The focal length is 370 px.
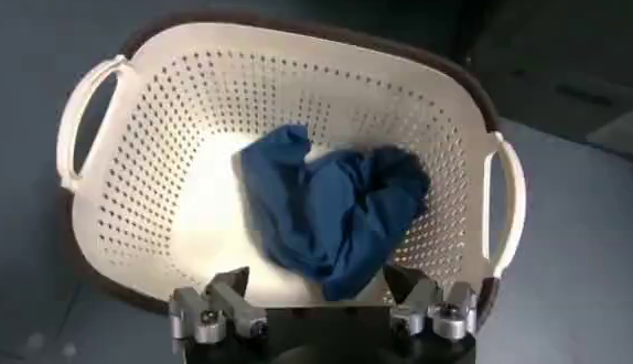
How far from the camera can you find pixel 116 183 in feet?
1.282

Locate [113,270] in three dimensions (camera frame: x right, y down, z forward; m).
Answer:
(-0.194, 0.085, 0.337)

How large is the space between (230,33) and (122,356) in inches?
17.01

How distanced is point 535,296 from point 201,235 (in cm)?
50.1

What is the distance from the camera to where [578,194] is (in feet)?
2.003

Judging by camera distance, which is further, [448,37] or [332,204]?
[448,37]

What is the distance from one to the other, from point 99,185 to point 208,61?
196 mm

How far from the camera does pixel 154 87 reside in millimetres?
431

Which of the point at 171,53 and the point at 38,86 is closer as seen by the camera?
the point at 171,53

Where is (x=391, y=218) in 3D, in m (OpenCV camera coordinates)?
(0.092, 0.046, 0.450)

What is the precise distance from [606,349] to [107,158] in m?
0.696

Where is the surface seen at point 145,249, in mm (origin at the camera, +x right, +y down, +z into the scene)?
(-213, 84, 442)

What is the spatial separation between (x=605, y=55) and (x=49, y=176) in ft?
2.591

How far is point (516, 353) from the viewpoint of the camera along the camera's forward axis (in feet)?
1.665

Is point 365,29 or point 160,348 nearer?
point 160,348

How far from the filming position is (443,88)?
40.9cm

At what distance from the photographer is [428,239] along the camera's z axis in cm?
44.3

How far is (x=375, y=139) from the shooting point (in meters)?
0.529

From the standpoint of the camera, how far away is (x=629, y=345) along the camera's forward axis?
0.526 meters

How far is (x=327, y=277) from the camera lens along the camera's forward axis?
455 mm

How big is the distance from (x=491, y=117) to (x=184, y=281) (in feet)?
1.340
